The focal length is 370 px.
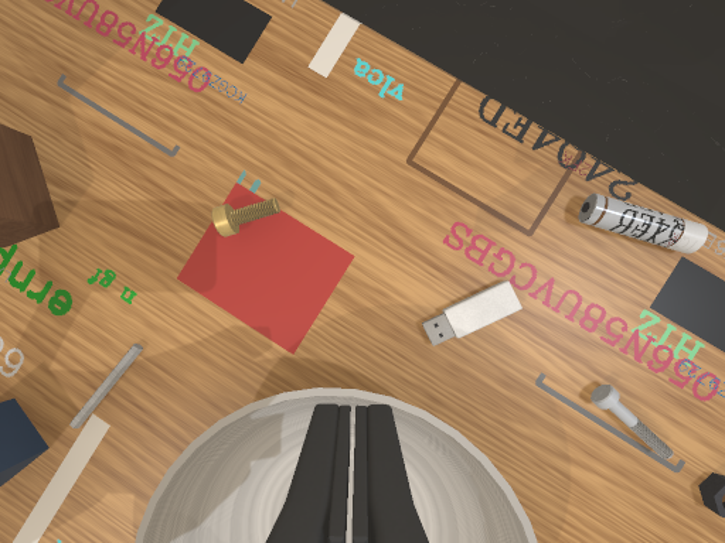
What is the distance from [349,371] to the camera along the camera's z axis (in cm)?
18.4

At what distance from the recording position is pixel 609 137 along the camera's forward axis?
0.824m

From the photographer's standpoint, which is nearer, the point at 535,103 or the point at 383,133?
the point at 383,133

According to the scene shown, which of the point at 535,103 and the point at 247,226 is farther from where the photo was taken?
the point at 535,103

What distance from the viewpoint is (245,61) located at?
0.192 m

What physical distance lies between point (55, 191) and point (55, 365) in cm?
9.2

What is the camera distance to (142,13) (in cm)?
19.6

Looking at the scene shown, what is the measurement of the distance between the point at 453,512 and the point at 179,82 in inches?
9.97

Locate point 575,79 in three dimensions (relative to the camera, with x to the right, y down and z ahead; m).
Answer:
(0.483, -0.435, 0.832)

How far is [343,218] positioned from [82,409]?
0.541ft

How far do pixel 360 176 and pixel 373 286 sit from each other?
56mm

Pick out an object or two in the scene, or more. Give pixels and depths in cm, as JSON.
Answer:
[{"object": "USB stick", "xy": [473, 313], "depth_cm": 17.4}, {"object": "battery", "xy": [643, 224], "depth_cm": 16.4}, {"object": "bolt", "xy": [234, 219], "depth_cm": 17.9}]

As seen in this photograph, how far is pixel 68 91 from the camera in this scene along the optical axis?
197mm

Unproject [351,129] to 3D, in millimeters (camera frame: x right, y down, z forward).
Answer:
(-5, -73, 188)

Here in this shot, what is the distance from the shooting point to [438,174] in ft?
0.605

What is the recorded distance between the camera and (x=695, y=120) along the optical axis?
81.4 cm

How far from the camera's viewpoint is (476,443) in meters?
0.180
